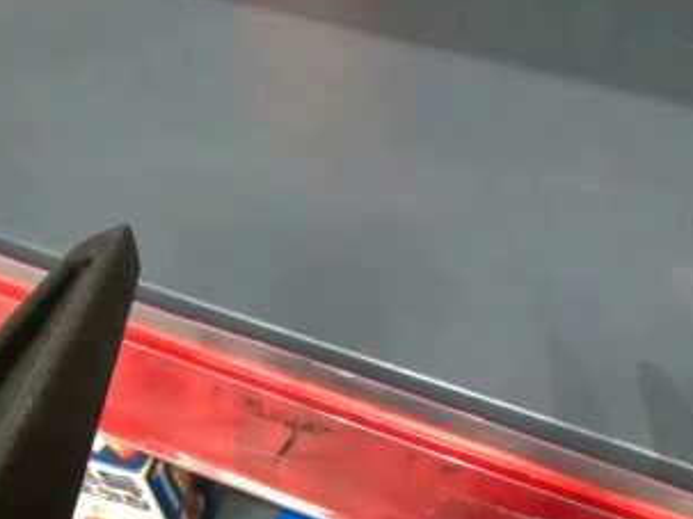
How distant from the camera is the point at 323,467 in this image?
7.02 inches

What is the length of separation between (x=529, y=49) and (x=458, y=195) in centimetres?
7.5

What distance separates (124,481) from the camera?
1.443ft

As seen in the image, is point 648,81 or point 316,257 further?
point 648,81

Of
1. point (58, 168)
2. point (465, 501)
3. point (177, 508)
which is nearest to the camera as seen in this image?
point (465, 501)

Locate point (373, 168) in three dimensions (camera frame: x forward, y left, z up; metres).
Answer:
(0.213, -0.008, 0.026)

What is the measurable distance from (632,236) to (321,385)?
0.092 meters

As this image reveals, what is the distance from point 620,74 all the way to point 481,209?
8.0 centimetres

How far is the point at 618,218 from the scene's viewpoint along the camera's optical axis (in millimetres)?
200

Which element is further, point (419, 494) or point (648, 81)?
point (648, 81)

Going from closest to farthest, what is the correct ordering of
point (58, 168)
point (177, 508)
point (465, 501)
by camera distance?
1. point (465, 501)
2. point (58, 168)
3. point (177, 508)

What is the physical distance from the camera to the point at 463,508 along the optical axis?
0.169m

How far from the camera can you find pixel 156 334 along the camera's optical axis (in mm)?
178

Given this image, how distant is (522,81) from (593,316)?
92 mm

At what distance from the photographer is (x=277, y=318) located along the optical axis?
179 millimetres

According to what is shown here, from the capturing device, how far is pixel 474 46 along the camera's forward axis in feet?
0.820

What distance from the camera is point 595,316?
0.588 feet

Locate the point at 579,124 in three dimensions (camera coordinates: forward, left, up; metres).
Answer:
(0.225, -0.071, 0.041)

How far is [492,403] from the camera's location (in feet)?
0.537

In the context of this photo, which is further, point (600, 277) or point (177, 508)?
point (177, 508)

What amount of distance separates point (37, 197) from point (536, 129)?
144mm

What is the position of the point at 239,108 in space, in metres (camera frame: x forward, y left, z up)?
(0.230, 0.032, 0.046)

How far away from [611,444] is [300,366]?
71 mm
